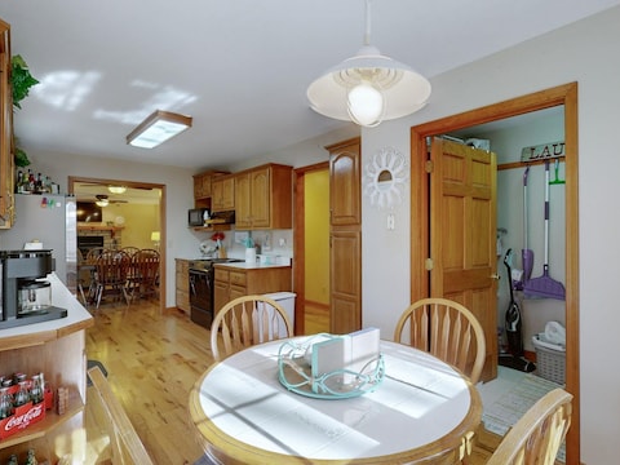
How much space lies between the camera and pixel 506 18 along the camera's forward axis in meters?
1.78

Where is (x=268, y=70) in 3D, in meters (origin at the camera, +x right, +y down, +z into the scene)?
(-0.28, -1.11, 2.43)

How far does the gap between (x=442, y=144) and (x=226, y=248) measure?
4120 mm

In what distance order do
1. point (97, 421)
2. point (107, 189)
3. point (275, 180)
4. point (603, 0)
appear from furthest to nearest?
1. point (107, 189)
2. point (275, 180)
3. point (97, 421)
4. point (603, 0)

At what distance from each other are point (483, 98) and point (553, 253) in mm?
1916

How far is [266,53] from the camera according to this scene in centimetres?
220

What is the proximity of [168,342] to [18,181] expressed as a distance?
8.06 feet

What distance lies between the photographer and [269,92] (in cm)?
281

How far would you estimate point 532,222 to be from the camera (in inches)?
133

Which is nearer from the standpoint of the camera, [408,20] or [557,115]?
[408,20]

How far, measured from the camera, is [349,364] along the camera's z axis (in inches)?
48.5

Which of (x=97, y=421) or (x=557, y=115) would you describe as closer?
(x=97, y=421)

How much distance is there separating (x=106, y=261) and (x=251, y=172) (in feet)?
10.7

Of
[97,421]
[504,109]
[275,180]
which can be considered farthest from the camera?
[275,180]

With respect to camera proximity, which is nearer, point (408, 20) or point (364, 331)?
point (364, 331)

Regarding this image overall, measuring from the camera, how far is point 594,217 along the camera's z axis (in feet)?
5.60

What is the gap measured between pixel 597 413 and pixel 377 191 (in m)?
1.90

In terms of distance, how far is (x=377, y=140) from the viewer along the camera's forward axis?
9.30ft

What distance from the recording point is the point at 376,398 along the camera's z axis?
44.3 inches

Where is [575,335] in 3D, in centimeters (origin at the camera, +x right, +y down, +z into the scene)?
(139, 54, 177)

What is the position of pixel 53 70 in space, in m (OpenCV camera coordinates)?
(-1.72, -1.09, 2.47)

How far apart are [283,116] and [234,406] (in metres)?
2.84

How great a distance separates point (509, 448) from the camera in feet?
1.96
